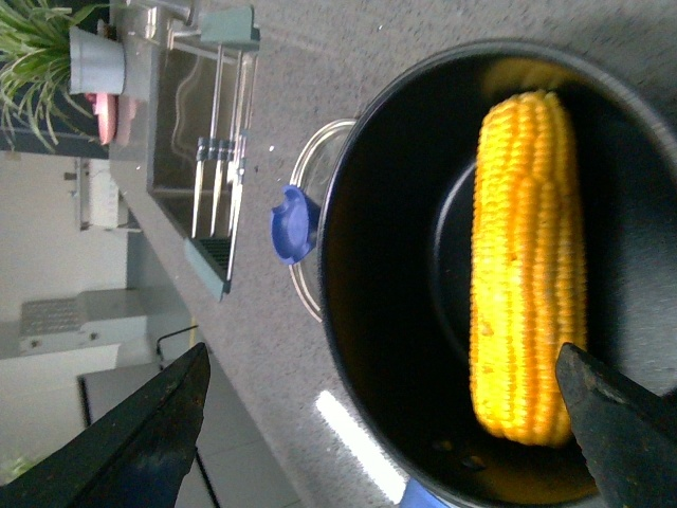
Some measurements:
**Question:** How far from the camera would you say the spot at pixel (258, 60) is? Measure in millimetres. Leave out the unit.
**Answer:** 484

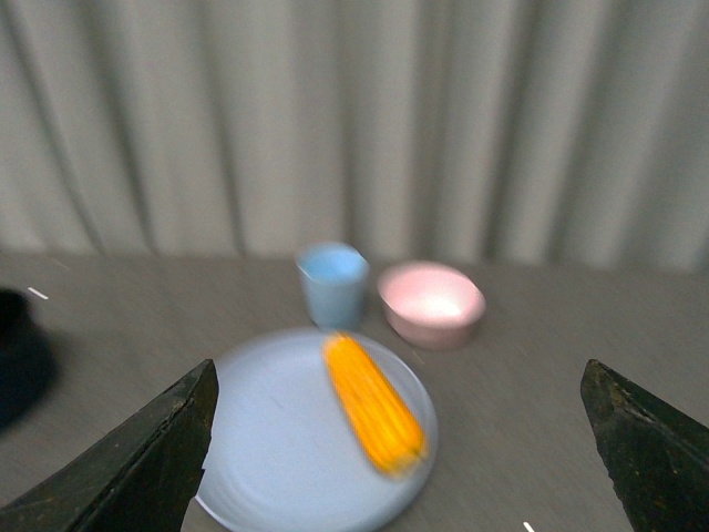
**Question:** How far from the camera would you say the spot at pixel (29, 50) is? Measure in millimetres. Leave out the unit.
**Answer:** 543

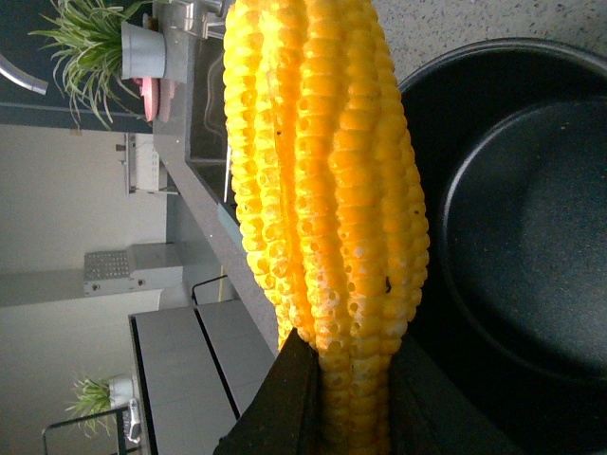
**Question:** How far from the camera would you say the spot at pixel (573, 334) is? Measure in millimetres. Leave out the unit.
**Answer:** 193

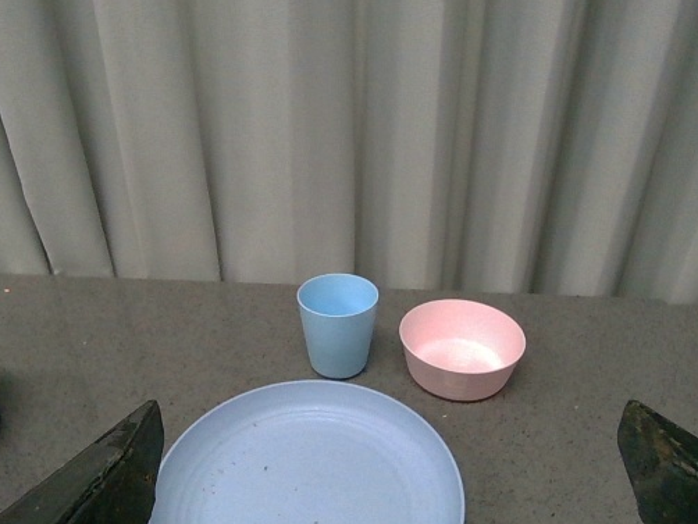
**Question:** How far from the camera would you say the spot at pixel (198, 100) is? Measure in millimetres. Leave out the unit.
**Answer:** 615

